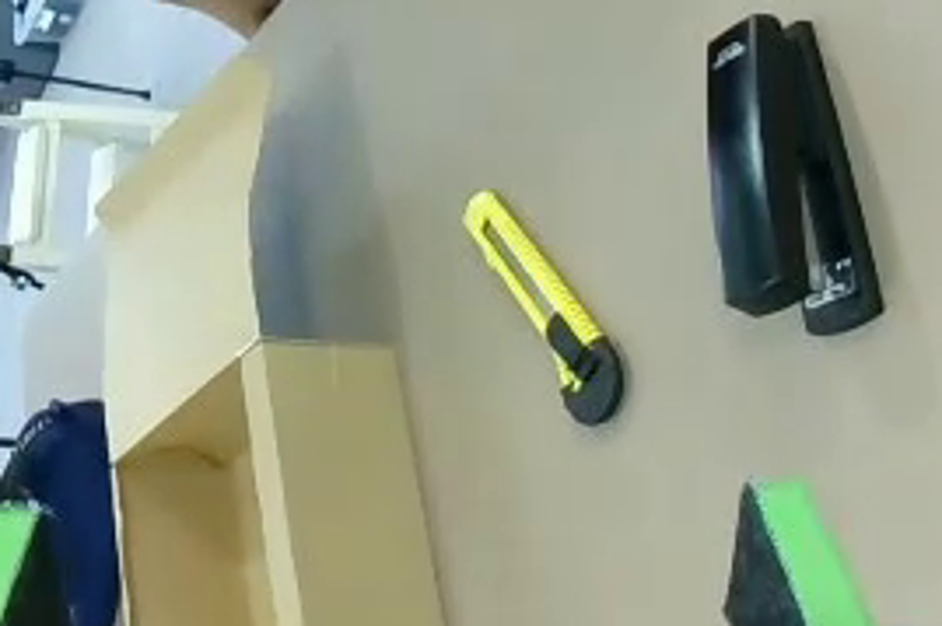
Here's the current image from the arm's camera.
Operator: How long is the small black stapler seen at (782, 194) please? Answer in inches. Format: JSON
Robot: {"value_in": 4.6}
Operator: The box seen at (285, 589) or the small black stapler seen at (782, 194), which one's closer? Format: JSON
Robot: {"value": "small black stapler"}
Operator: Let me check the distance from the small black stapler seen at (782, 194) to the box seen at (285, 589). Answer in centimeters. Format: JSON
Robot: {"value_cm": 32.7}
